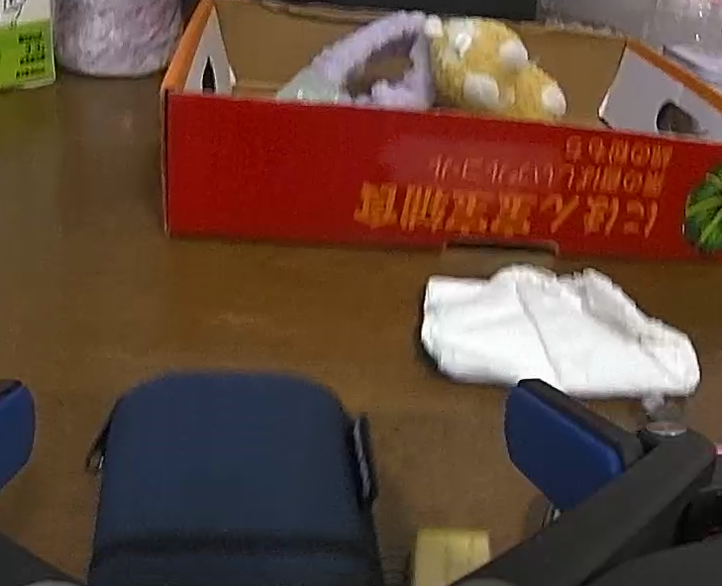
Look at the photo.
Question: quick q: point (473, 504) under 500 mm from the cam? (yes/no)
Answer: Yes.

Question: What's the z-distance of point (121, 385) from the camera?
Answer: Approx. 245 mm.

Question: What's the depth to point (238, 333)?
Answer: Approx. 281 mm.

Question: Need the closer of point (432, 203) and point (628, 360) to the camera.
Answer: Point (628, 360).

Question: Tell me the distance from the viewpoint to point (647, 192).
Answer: Approx. 343 mm.

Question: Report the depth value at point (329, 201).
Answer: Approx. 328 mm.

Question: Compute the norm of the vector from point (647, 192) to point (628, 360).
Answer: Approx. 105 mm.

